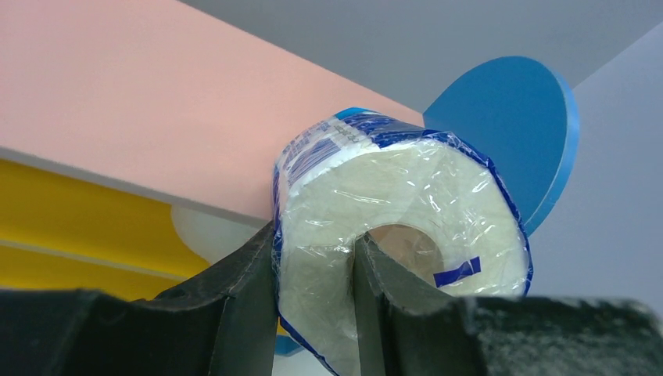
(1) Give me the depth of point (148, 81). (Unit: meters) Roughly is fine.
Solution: 0.24 metres
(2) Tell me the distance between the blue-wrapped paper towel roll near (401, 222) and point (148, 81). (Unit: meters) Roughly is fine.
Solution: 0.21 metres
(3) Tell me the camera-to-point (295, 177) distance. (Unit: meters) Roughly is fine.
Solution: 0.12 metres
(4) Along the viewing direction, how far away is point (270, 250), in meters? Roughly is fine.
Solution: 0.11 metres
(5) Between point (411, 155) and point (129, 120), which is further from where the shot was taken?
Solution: point (129, 120)
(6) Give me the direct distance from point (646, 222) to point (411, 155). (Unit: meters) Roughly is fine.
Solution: 0.68 metres
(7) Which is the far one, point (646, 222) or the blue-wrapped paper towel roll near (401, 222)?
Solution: point (646, 222)
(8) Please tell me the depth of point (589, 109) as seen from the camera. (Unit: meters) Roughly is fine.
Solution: 0.64 metres
